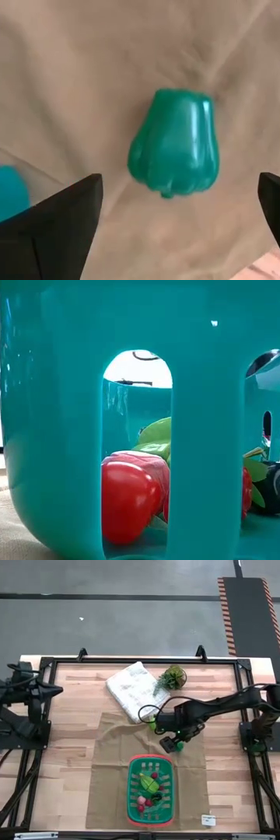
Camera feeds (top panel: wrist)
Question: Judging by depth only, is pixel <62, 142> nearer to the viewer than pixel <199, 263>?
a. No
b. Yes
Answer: b

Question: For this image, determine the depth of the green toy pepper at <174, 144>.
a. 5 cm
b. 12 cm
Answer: b

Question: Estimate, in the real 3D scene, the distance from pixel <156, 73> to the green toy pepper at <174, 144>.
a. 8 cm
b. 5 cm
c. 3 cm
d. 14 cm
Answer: b

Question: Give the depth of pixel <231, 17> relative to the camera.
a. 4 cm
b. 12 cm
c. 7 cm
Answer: b

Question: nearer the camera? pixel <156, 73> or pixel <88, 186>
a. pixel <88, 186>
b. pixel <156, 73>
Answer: a

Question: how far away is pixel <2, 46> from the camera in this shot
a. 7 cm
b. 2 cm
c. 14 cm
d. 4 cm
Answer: c

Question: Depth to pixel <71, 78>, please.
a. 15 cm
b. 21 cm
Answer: a

